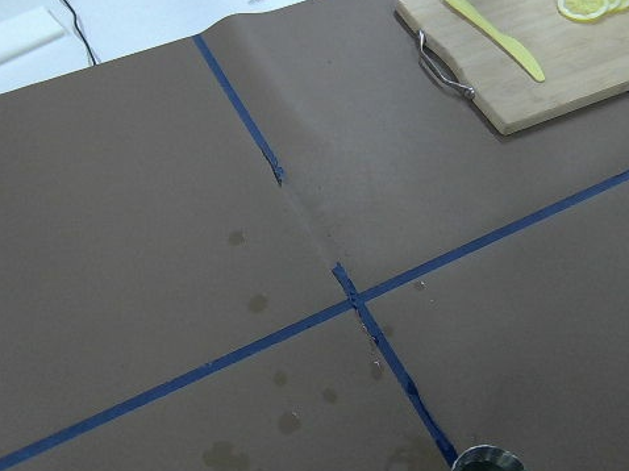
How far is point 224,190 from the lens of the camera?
1.976 ft

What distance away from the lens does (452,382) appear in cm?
48.7

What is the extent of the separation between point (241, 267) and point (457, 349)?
0.660ft

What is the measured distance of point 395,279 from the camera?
1.777 ft

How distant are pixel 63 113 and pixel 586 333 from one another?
0.561 metres

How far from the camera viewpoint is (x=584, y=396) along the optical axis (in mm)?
478

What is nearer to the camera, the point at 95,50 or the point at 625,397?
the point at 625,397

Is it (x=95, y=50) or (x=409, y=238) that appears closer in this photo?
(x=409, y=238)

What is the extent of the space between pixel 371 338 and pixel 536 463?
0.514 ft

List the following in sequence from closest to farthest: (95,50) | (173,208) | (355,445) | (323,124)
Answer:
1. (355,445)
2. (173,208)
3. (323,124)
4. (95,50)

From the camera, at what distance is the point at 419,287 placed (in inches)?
21.14

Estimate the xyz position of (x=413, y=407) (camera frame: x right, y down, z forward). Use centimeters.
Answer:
(7.8, 13.5, 47.7)

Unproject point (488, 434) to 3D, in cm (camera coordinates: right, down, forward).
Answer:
(13.4, 15.3, 46.4)

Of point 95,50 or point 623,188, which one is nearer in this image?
point 623,188

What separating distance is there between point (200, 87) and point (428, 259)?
32.2 centimetres

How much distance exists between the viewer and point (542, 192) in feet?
1.948

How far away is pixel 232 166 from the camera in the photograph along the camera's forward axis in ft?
2.029

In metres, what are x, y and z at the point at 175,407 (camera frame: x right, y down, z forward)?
(-0.108, 0.134, 0.481)

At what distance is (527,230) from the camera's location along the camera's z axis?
0.569 m

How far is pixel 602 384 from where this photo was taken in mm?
484

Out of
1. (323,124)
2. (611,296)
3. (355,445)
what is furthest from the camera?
(323,124)

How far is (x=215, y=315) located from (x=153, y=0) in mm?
614

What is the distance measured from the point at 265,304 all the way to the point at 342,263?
7.9 cm
